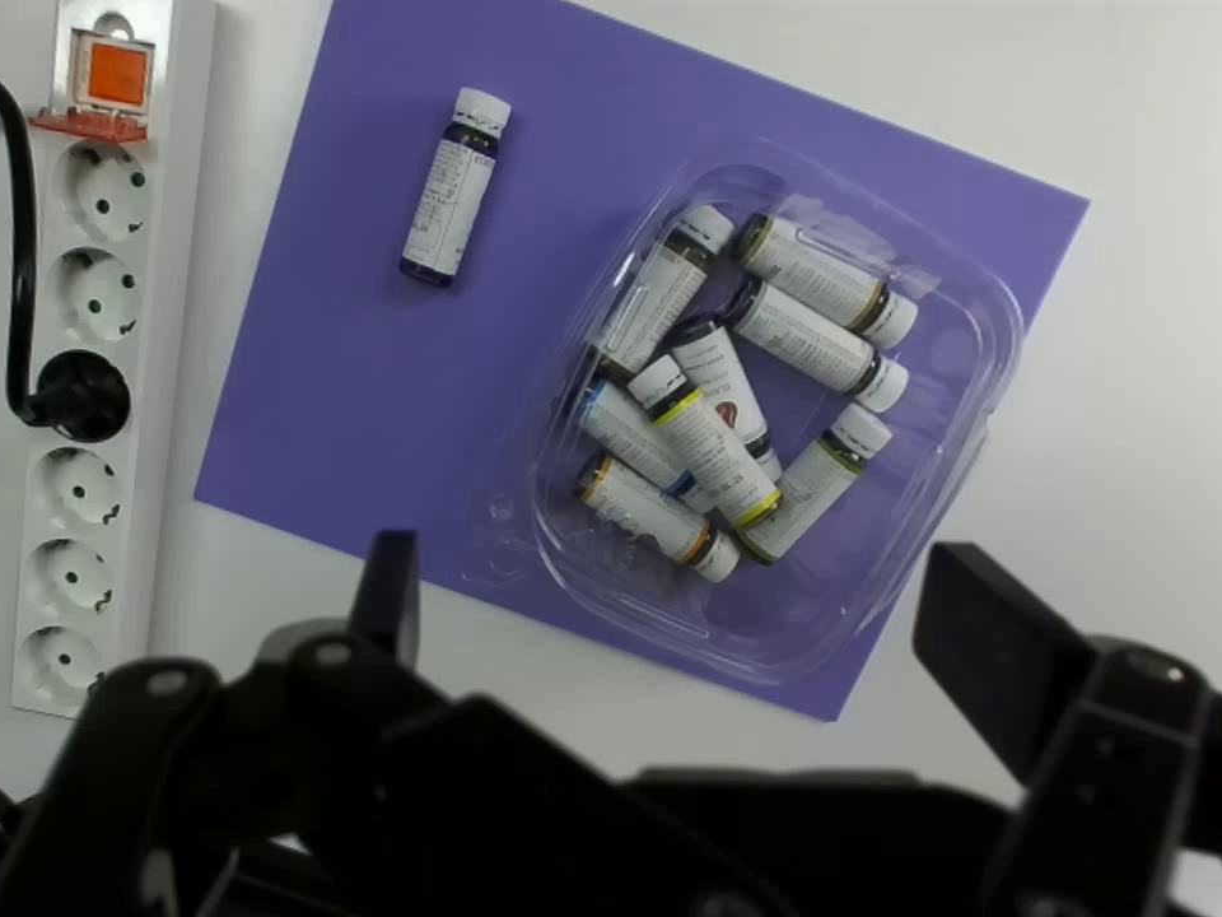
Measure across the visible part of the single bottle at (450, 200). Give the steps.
True size: about 7.8 cm
Edge pixels: (423, 280), (487, 94)
Size in pixels = sqrt((487 - 423)^2 + (280 - 94)^2) = 197 px
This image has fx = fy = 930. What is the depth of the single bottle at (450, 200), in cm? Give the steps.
Distance = focal length * true size / size in pixels = 930 * 7.8 / 197 = 36.8 cm
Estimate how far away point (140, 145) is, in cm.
36.9
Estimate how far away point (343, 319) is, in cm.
41.7
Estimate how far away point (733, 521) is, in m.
0.390
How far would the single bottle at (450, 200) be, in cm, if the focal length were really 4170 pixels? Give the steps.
Distance = focal length * true size / size in pixels = 4170 * 7.8 / 197 = 165.1 cm
